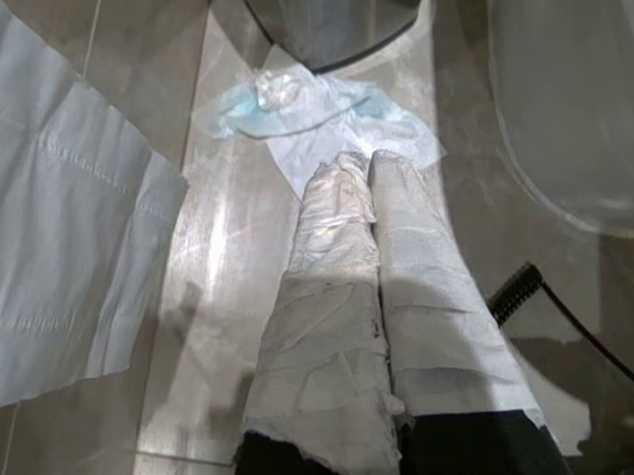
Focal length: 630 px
Please compute the straight-line distance between pixel (593, 450) and pixel (547, 165). (in metres) Format: JSON Answer: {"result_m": 0.297}
How much farther off is pixel (521, 336) than pixel (89, 253), in metres? Format: JSON Answer: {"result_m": 0.444}
Depth reading at pixel (237, 270), in metres? Format: JSON Answer: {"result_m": 0.670}
What's the range from the camera to pixel (547, 165), in metres? Format: JSON Answer: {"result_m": 0.644}
Is pixel (12, 71) in front of pixel (510, 200), as seen from the camera? Format: JSON Answer: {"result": true}
Let me check the distance from pixel (89, 253) to pixel (510, 200). (in metres) Format: JSON Answer: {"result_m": 0.554}
Pixel (593, 450) — depth, in metres? Format: JSON Answer: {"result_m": 0.649}
What is the distance between pixel (521, 336) and pixel (12, 71), measured point to point, in metres? Format: JSON Answer: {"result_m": 0.606}
